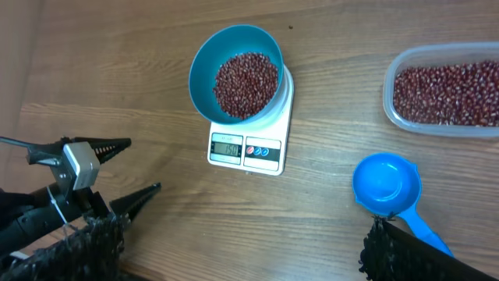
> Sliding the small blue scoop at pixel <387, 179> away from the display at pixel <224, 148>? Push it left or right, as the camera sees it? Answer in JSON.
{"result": "right"}
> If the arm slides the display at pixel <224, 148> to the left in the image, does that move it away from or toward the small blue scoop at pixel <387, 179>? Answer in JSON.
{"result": "away from"}
